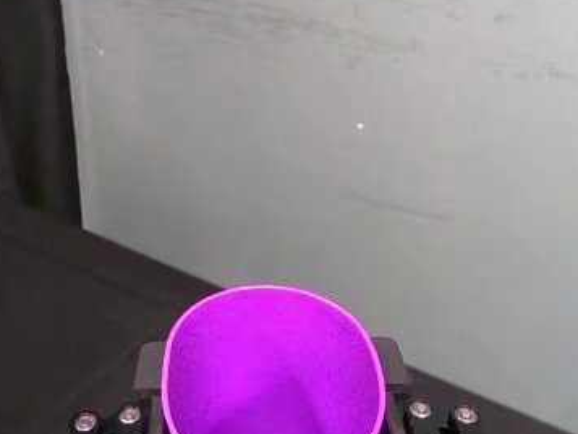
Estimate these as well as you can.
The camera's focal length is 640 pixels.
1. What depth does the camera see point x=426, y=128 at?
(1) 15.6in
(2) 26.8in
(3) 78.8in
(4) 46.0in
(2)
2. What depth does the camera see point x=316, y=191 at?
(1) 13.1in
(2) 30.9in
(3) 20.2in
(2)
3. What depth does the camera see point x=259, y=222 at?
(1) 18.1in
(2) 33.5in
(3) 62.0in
(2)
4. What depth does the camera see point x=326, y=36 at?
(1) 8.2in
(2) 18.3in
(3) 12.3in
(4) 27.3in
(4)
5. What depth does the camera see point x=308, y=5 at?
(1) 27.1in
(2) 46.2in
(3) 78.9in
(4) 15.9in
(1)
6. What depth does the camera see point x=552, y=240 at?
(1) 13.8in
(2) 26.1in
(2)
